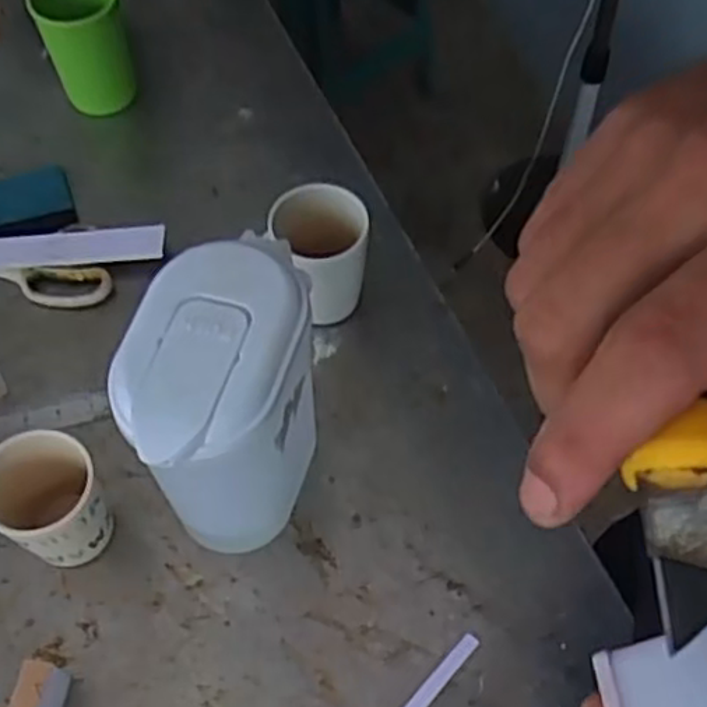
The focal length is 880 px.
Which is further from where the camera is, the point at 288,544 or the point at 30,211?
the point at 30,211

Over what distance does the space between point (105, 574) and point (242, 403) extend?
0.221 meters

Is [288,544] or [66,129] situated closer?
[288,544]

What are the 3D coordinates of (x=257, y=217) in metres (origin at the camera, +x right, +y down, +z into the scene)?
(-0.087, -0.121, 0.821)

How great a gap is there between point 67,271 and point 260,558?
1.011ft

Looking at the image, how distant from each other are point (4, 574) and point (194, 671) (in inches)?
6.19

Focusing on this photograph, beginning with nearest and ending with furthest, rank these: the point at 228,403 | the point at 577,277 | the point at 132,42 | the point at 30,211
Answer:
the point at 577,277 → the point at 228,403 → the point at 30,211 → the point at 132,42

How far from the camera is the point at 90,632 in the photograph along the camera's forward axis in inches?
23.33

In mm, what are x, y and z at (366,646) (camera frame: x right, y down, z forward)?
(9, 199, 581)

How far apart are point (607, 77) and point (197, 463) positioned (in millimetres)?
1260

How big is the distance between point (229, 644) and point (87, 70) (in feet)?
1.755

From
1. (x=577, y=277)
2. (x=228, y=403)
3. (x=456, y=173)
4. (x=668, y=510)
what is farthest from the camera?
(x=456, y=173)

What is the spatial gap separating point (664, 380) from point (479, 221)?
5.738 ft

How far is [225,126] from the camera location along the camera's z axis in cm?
85.0

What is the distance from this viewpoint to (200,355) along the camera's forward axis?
1.610ft

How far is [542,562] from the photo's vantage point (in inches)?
23.83

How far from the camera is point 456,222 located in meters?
1.872

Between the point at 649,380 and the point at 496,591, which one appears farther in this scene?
the point at 496,591

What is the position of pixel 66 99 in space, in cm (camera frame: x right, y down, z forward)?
(-27.7, -24.1, 89.1)

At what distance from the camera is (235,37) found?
0.927 m

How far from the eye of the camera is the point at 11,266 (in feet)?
2.493

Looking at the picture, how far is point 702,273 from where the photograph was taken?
17.4 cm

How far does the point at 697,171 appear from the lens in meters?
0.188
